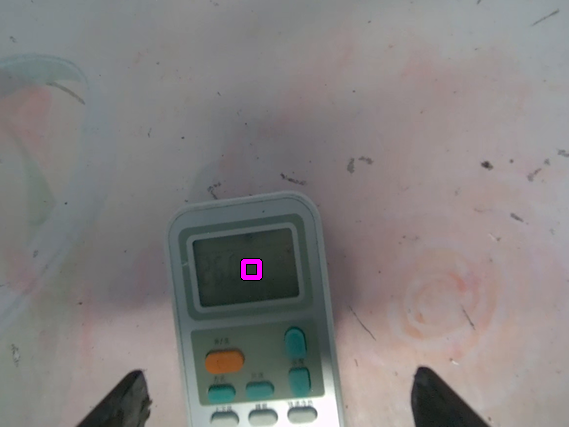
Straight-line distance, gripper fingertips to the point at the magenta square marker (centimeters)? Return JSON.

{"answer_cm": 3.4}

